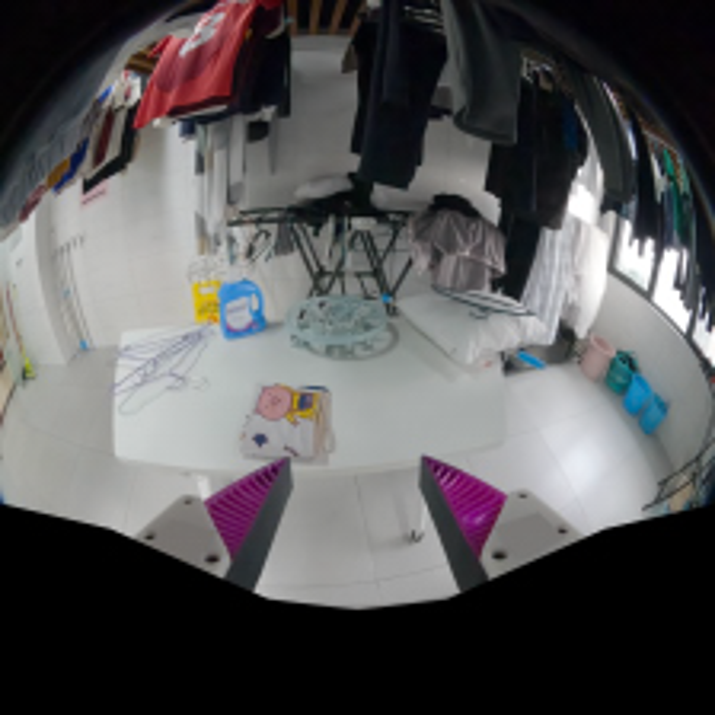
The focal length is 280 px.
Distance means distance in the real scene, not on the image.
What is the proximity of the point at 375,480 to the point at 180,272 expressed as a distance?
74.85 inches

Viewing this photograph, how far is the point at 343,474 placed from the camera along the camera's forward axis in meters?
0.509

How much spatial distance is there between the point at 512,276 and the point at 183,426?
5.859ft

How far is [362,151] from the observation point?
0.513 m

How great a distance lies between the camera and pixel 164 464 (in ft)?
1.420

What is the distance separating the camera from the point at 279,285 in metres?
1.958

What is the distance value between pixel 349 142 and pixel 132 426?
6.234ft

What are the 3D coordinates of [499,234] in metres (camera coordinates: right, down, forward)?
(0.835, -0.719, 1.382)

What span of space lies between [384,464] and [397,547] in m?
0.822

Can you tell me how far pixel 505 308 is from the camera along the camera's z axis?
0.827 meters

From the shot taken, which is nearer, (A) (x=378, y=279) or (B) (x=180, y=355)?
(B) (x=180, y=355)

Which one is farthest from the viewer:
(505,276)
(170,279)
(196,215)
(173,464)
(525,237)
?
(170,279)

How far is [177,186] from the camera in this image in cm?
130.8

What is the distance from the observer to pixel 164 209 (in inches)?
53.98

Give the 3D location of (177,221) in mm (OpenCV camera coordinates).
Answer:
(-1256, -935, 1461)

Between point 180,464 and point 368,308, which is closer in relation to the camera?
point 180,464

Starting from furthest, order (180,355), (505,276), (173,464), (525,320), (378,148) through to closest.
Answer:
(505,276), (525,320), (180,355), (378,148), (173,464)

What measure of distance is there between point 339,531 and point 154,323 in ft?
6.762

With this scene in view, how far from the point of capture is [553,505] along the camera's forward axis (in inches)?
44.78

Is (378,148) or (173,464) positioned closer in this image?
(173,464)

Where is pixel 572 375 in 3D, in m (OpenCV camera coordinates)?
(2.248, 0.195, 2.267)

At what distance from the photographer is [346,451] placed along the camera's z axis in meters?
0.526

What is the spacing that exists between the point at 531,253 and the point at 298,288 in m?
1.625
